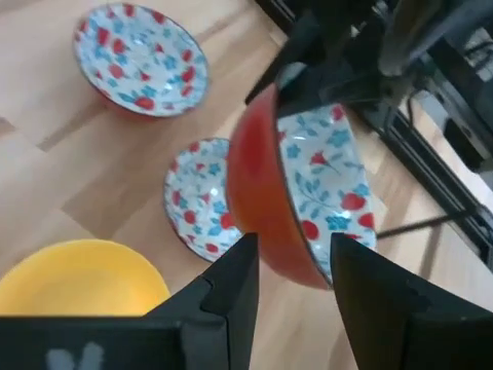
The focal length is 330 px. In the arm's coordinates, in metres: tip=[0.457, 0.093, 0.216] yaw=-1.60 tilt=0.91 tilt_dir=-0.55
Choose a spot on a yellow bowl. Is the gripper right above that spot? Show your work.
Yellow bowl: at (84, 278)
Spot straight below the gripper: (134, 292)
Gap right in the picture: about -0.037 m
Gap up in the picture: about 0.009 m
Picture right, in the arm's axes = (cos(yaw), sin(yaw)) = (cos(-1.60), sin(-1.60)) = (-0.029, -1.000)
Picture up, in the arm's axes = (-sin(yaw), cos(yaw)) = (1.000, -0.029)
Move = gap right * picture right + gap up * picture up = -0.037 * (-0.029, -1.000) + 0.009 * (1.000, -0.029) = (0.010, 0.037) m
Goal = tip + move = (0.457, 0.093) + (0.010, 0.037) = (0.467, 0.130) m
Distance to move = sqrt(0.010^2 + 0.037^2) = 0.038 m
Lined up (within 0.02 m)? 0.038 >= 0.02, so no
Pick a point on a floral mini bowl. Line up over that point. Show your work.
Floral mini bowl: at (315, 159)
Spot straight below the gripper: (134, 292)
Gap right in the picture: about 0.067 m
Gap up in the picture: about 0.074 m
Picture right, in the arm's axes = (cos(yaw), sin(yaw)) = (cos(-1.60), sin(-1.60)) = (-0.029, -1.000)
Picture up, in the arm's axes = (-sin(yaw), cos(yaw)) = (1.000, -0.029)
Move = gap right * picture right + gap up * picture up = 0.067 * (-0.029, -1.000) + 0.074 * (1.000, -0.029) = (0.072, -0.069) m
Goal = tip + move = (0.457, 0.093) + (0.072, -0.069) = (0.529, 0.024) m
Distance to move = sqrt(0.072^2 + (-0.069)^2) = 0.100 m
Lined up already (within 0.02 m)? 0.100 >= 0.02, so no
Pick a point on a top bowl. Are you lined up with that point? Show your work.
Top bowl: at (140, 54)
Spot straight below the gripper: (134, 292)
Gap right in the picture: about -0.029 m
Gap up in the picture: about 0.235 m
Picture right, in the arm's axes = (cos(yaw), sin(yaw)) = (cos(-1.60), sin(-1.60)) = (-0.029, -1.000)
Picture up, in the arm's axes = (-sin(yaw), cos(yaw)) = (1.000, -0.029)
Move = gap right * picture right + gap up * picture up = -0.029 * (-0.029, -1.000) + 0.235 * (1.000, -0.029) = (0.236, 0.022) m
Goal = tip + move = (0.457, 0.093) + (0.236, 0.022) = (0.693, 0.115) m
Distance to move = sqrt(0.236^2 + 0.022^2) = 0.237 m
Lined up (within 0.02 m)? 0.237 >= 0.02, so no
